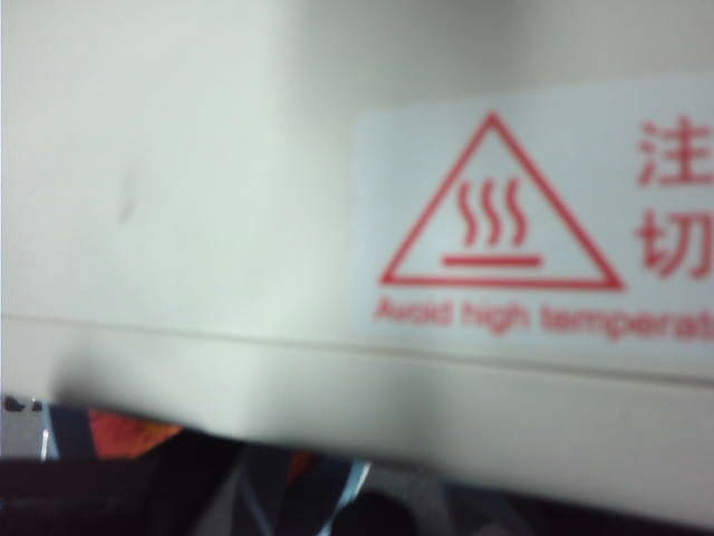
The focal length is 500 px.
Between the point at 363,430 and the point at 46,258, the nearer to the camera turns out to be the point at 363,430.
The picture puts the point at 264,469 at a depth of 8 cm.
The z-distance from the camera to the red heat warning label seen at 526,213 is 6 cm.
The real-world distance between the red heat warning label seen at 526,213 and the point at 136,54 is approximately 7 cm.
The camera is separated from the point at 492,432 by 6 cm.
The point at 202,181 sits 8 cm from the camera.
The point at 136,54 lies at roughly 8 cm from the camera.
